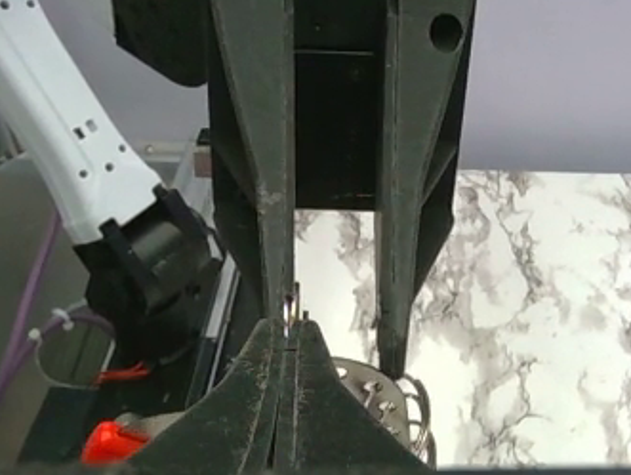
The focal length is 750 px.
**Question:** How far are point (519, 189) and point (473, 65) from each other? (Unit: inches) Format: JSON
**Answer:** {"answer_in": 5.2}

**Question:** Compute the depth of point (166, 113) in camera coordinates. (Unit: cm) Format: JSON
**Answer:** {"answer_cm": 82.1}

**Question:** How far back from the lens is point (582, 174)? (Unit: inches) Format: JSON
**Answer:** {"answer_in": 30.1}

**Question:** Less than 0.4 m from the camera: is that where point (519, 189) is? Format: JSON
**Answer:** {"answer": false}

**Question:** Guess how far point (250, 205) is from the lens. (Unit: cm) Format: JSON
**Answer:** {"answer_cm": 20.5}

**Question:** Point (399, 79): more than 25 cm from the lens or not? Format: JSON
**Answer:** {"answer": false}

